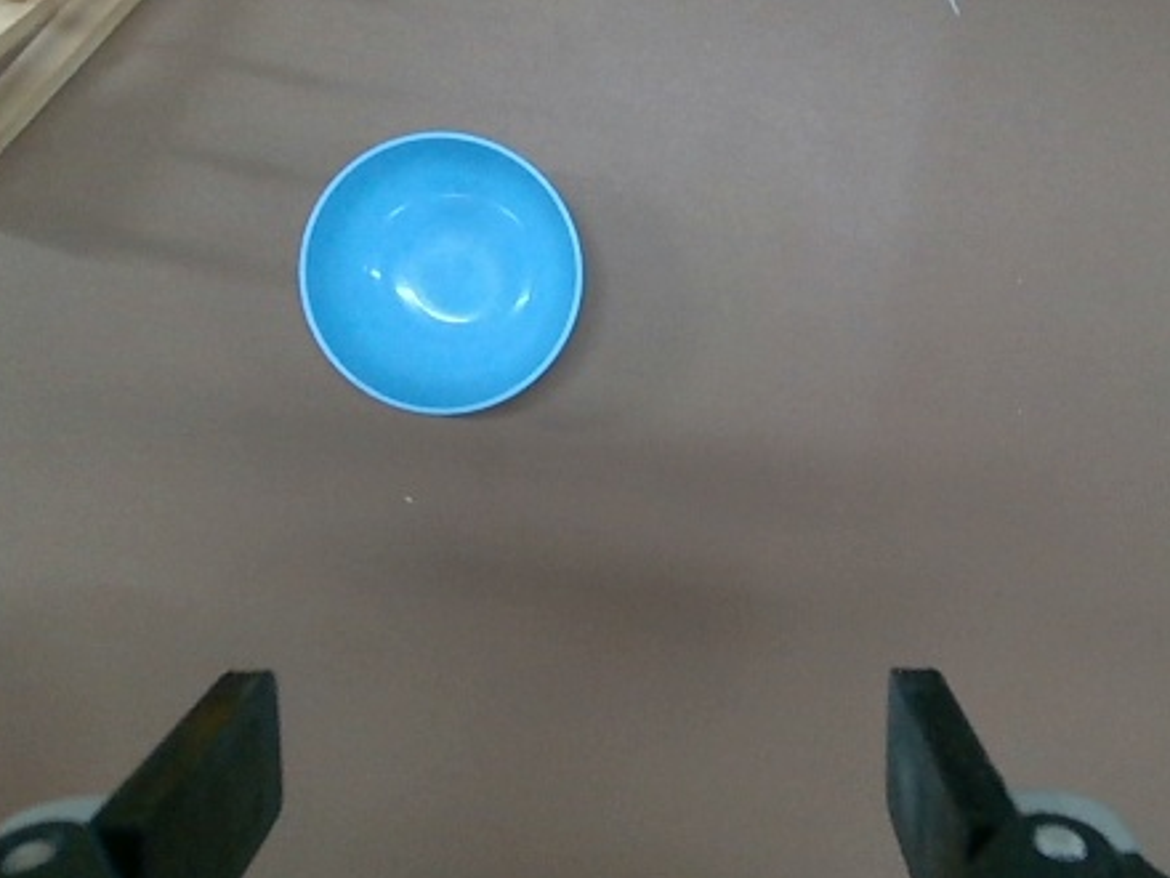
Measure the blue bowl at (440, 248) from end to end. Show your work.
Real size ≈ 13.3 cm
Edge pixels: (301, 274), (581, 274)
Apparent size = 581 − 301 = 280 px
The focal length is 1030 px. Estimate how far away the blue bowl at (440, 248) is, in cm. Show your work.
Distance = focal length × real size / apparent size = 1030 × 13.3 / 280 = 48.9 cm
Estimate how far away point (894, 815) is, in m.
0.145
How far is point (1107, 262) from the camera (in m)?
0.550
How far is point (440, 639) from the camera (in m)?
0.552
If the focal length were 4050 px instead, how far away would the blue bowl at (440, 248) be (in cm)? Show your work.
Distance = focal length × real size / apparent size = 4050 × 13.3 / 280 = 192.4 cm
